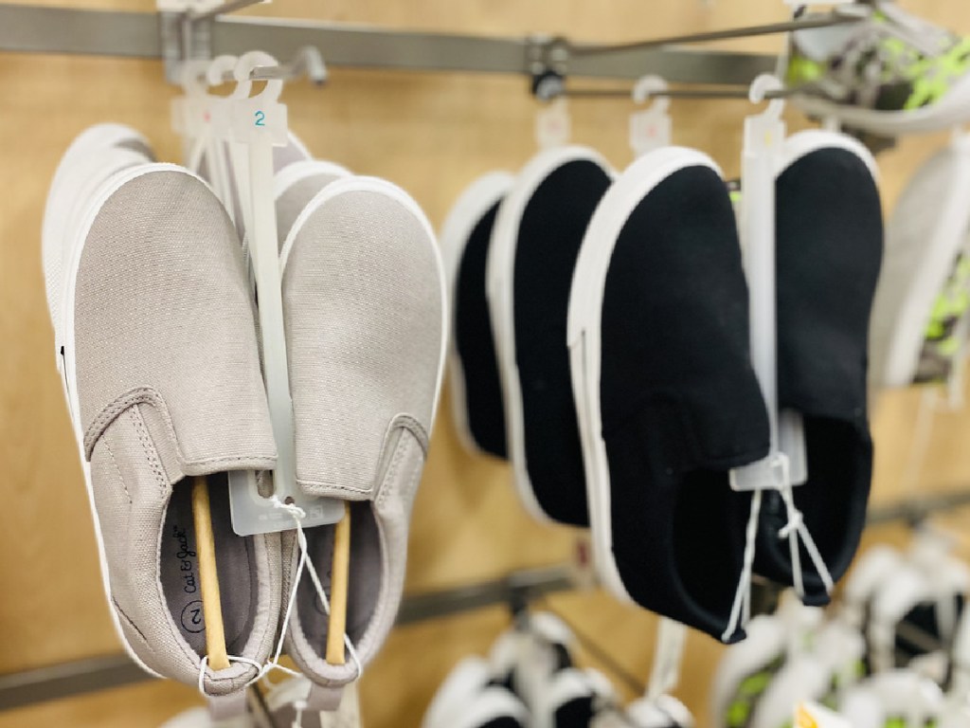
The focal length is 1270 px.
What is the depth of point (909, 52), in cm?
68.9
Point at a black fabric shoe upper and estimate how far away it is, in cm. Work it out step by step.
Location: (681, 399)
Opposite edges: (681, 170), (681, 620)
Size in the image = 620 - 170 = 450 px
Real size ≈ 20.2 cm
Depth = focal length × real size / size in the image = 1270 × 20.2 / 450 = 57.0 cm
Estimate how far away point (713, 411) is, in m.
0.554
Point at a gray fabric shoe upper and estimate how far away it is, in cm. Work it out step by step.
Location: (170, 417)
Opposite edges: (152, 165), (209, 693)
Size in the image = √((209 - 152)² + (693 - 165)²) = 531 px
Real size ≈ 20.7 cm
Depth = focal length × real size / size in the image = 1270 × 20.7 / 531 = 49.5 cm
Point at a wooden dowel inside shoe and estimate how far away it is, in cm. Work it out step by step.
Location: (207, 574)
Opposite edges: (198, 476), (219, 668)
Size in the image = √((219 - 198)² + (668 - 476)²) = 193 px
Real size ≈ 7.5 cm
Depth = focal length × real size / size in the image = 1270 × 7.5 / 193 = 49.4 cm
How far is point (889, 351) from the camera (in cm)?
74.9
